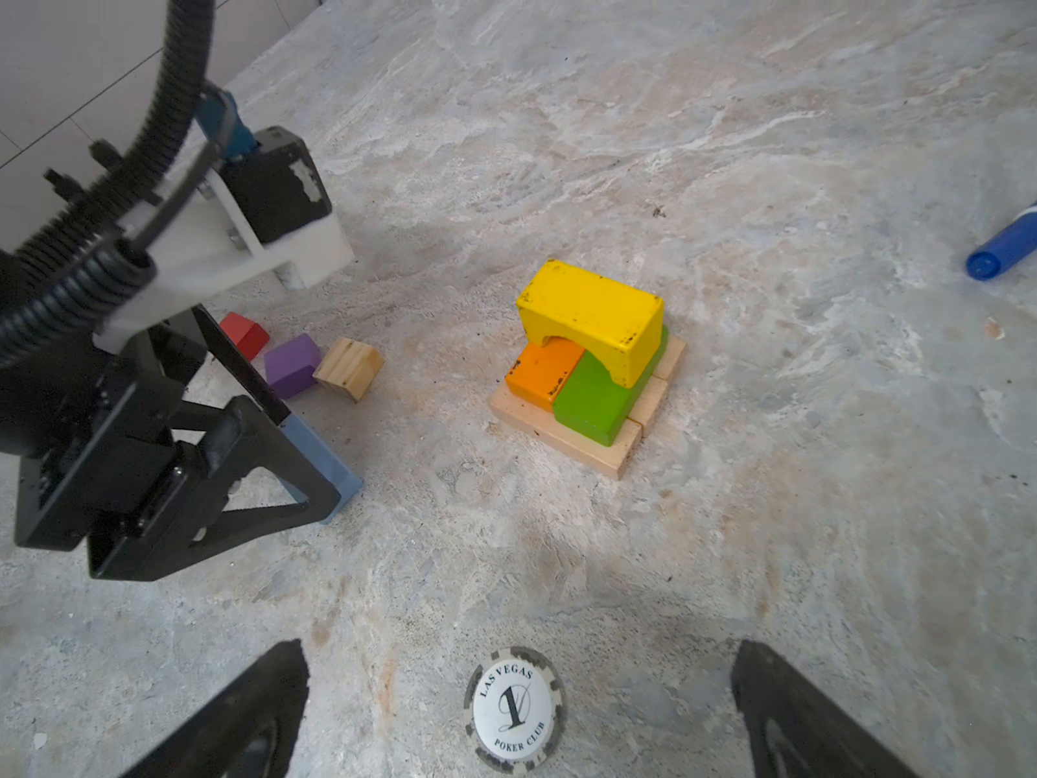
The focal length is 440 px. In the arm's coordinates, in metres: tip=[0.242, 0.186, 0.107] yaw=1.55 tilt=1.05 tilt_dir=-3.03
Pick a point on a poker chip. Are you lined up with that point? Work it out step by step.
Poker chip: at (518, 710)
Going straight down, the gripper lands at: (562, 689)
Offset right in the image ≈ -0.018 m
Offset up in the image ≈ -0.006 m
Image right, in the arm's axes = (cos(yaw), sin(yaw)) = (cos(1.55), sin(1.55)) = (0.021, 1.000)
Image up, in the arm's axes = (-sin(yaw), cos(yaw)) = (-1.000, 0.021)
Move = offset right * image right + offset up * image up = -0.018 * (0.021, 1.000) + (-0.006) * (-1.000, 0.021) = (0.006, -0.018) m
Goal = tip + move = (0.242, 0.186) + (0.006, -0.018) = (0.248, 0.168) m
Length of the move = sqrt(0.006^2 + (-0.018)^2) = 0.019 m
Lined up (within 0.02 m)? 0.019 < 0.02, so yes
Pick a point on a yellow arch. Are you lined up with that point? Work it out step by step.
Yellow arch: at (589, 319)
Going straight down, the gripper lands at: (562, 689)
Offset right in the image ≈ 0.026 m
Offset up in the image ≈ 0.123 m
Image right, in the arm's axes = (cos(yaw), sin(yaw)) = (cos(1.55), sin(1.55)) = (0.021, 1.000)
Image up, in the arm's axes = (-sin(yaw), cos(yaw)) = (-1.000, 0.021)
Move = offset right * image right + offset up * image up = 0.026 * (0.021, 1.000) + 0.123 * (-1.000, 0.021) = (-0.122, 0.029) m
Goal = tip + move = (0.242, 0.186) + (-0.122, 0.029) = (0.120, 0.215) m
Length of the move = sqrt((-0.122)^2 + 0.029^2) = 0.125 m
Lined up (within 0.02 m)? 0.125 >= 0.02, so no
